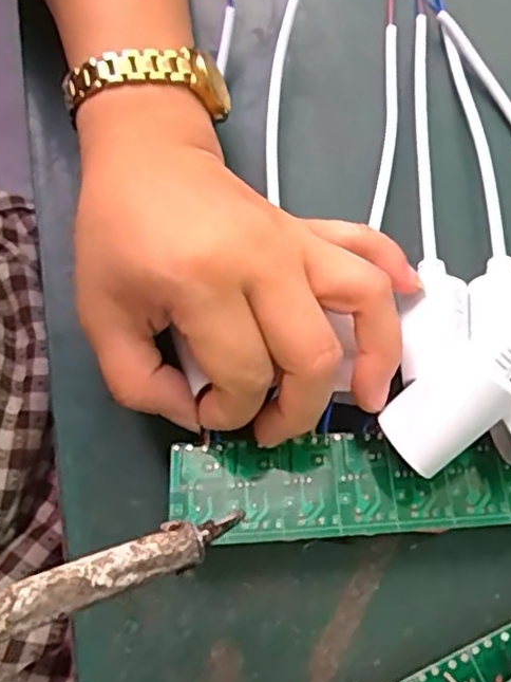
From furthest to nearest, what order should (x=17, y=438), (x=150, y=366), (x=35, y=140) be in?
(x=17, y=438) > (x=35, y=140) > (x=150, y=366)

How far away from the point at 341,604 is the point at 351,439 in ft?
0.20

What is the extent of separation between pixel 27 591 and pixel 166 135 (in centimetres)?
16.3

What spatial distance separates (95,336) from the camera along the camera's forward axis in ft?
0.82

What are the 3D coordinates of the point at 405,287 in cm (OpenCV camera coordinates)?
(5.8, -2.1, 26.0)

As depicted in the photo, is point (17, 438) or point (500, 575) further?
point (17, 438)

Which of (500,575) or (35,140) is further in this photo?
(35,140)

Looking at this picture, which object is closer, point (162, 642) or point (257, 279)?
point (257, 279)

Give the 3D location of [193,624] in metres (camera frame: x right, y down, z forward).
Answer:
(-0.022, 0.104, 0.259)

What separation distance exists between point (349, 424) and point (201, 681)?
107mm

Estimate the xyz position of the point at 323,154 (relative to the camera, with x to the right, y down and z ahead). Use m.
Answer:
(0.032, -0.086, 0.315)

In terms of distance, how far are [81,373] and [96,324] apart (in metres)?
0.05

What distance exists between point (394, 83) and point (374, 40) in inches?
1.00

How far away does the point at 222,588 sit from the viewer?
0.26m

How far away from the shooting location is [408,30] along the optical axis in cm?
32.8

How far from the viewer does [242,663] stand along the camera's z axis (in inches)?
10.02

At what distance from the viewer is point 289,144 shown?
0.32 metres

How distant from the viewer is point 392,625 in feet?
0.83

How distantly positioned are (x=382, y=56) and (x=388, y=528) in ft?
0.73

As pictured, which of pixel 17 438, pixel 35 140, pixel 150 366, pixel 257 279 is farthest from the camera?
pixel 17 438

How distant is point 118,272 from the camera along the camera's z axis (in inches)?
9.16

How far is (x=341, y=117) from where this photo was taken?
12.70 inches

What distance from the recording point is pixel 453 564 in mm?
258
